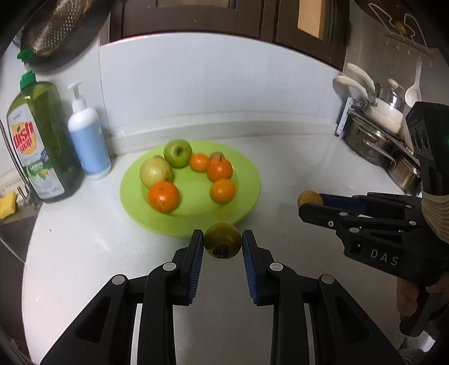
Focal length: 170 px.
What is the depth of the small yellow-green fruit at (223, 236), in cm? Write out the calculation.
Physical span ≈ 2.6 cm
Endpoints: (223, 222), (223, 259)
Span in the image = 259 - 222 = 37 px
Distance from the camera = focal length · physical span / span in the image = 170 · 2.6 / 37 = 11.9 cm
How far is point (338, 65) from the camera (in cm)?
41.1
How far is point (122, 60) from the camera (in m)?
0.211
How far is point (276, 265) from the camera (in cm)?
7.8
